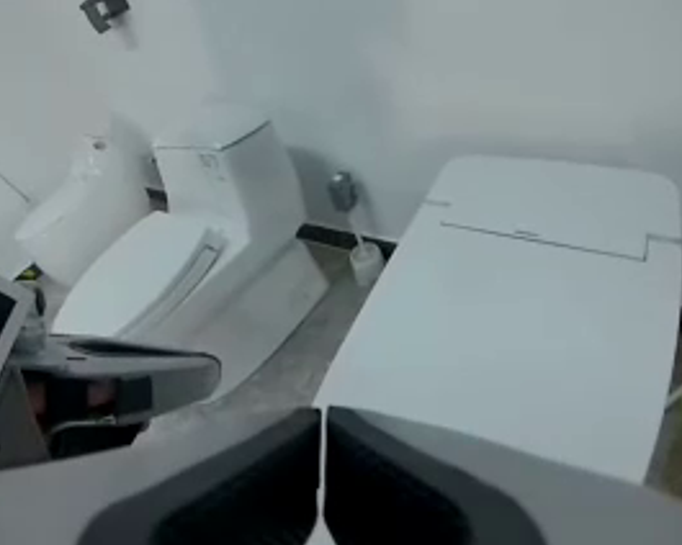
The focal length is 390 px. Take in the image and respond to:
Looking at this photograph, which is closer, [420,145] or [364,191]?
[420,145]

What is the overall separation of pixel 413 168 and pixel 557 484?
0.929 m

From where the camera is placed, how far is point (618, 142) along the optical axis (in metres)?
0.604

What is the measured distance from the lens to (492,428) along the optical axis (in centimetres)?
39.5

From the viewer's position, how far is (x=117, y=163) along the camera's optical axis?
1518 mm

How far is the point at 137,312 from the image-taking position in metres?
0.767

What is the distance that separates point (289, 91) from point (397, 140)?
0.335 meters

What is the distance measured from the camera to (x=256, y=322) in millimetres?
1095

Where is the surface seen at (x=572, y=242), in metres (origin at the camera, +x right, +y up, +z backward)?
(0.325, 0.035, -0.503)

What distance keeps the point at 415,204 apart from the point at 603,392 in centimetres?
73.2

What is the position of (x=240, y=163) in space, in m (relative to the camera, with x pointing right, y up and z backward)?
(-0.231, 0.249, -0.846)

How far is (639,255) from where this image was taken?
45.3 cm

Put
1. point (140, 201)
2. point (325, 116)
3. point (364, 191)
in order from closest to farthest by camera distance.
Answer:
point (325, 116) → point (364, 191) → point (140, 201)

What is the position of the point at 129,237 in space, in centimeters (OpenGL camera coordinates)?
(-58.1, 8.6, -97.9)

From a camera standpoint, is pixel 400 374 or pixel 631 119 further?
pixel 631 119

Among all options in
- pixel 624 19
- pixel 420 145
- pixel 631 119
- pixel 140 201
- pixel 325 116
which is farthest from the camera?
pixel 140 201

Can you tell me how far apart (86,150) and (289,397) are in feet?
4.561

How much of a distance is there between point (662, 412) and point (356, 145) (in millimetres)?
864

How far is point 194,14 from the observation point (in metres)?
0.938

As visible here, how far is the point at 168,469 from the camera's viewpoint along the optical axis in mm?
75

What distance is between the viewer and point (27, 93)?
1.694 metres

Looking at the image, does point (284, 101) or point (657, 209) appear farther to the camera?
point (284, 101)

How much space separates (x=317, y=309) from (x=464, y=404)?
0.843 metres
